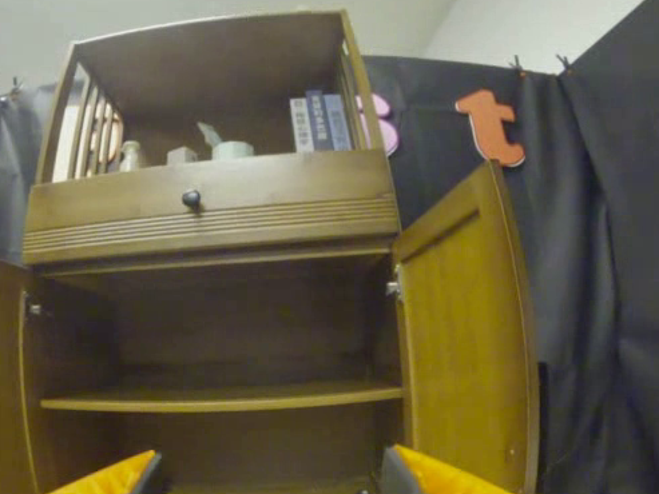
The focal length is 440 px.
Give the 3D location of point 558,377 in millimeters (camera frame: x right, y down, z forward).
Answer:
(614, 368, 967)

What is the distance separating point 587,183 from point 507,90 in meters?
0.43

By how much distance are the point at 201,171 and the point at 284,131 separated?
545mm

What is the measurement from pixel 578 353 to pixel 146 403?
3.422 feet

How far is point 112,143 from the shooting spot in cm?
104.5

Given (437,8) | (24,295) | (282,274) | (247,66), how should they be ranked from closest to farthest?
1. (24,295)
2. (282,274)
3. (247,66)
4. (437,8)

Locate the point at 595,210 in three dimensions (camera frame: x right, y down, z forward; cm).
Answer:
(80.3, -13.9, 110.8)

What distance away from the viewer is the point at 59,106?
2.291ft

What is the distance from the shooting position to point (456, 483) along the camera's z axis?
11.9 cm

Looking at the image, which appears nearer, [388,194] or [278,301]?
[388,194]

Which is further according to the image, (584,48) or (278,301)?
(584,48)

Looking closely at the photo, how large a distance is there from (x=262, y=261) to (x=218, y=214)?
10.2 centimetres

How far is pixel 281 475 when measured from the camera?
0.87m

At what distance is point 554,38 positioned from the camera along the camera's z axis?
4.345ft

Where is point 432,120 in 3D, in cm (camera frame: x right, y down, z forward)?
(31.0, -42.2, 119.3)

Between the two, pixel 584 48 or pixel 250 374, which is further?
pixel 584 48

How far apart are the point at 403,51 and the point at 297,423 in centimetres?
242.6

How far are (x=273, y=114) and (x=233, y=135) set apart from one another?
0.432 feet

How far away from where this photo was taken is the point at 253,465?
34.37 inches

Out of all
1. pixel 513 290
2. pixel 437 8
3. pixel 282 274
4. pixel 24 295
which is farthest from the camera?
pixel 437 8

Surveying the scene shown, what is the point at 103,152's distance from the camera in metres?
0.95

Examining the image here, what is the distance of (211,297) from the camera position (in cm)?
93.7

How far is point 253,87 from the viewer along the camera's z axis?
3.482 feet
